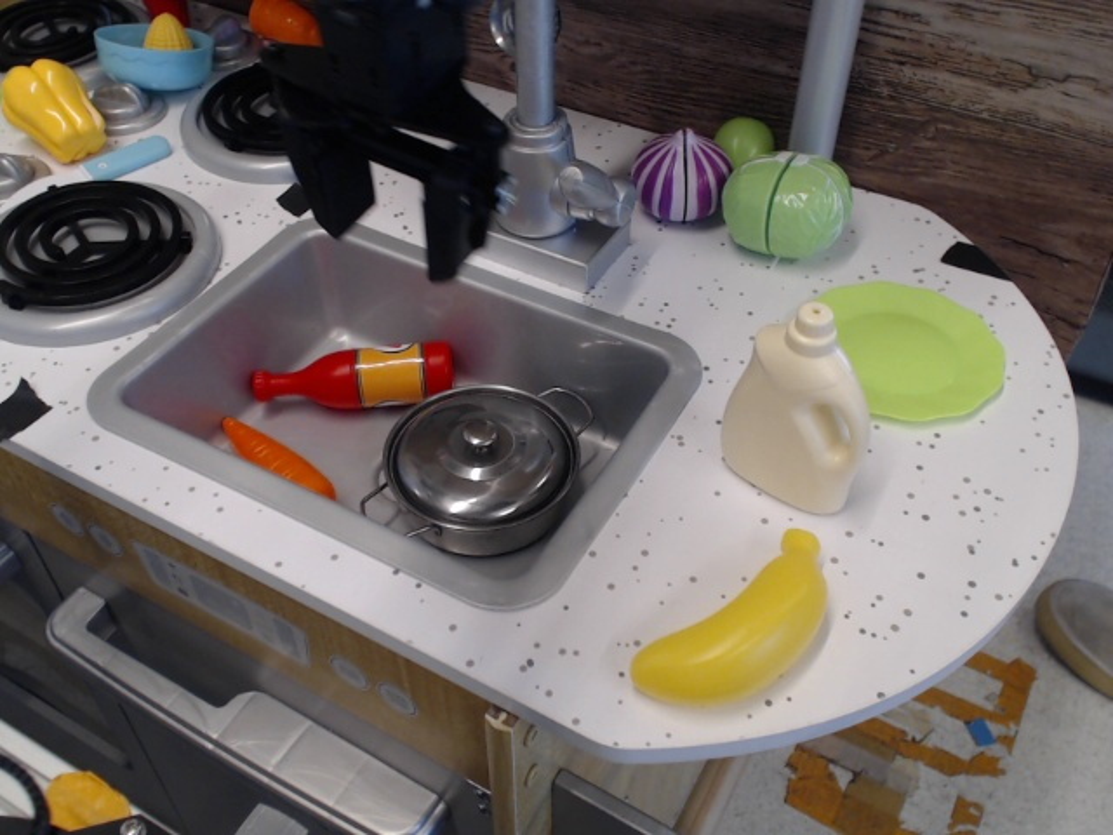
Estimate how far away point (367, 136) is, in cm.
37.7
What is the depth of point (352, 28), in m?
0.334
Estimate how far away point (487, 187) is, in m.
0.359
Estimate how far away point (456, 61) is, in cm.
37.1
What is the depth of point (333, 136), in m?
0.385
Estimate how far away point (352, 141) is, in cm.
38.1
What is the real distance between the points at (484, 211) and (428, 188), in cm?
3.4
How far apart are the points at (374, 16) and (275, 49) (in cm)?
7.2
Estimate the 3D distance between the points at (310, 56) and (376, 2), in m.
0.068
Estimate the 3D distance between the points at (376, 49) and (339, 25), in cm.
1.5
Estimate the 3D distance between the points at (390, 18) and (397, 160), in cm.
5.7
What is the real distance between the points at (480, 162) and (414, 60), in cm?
4.0
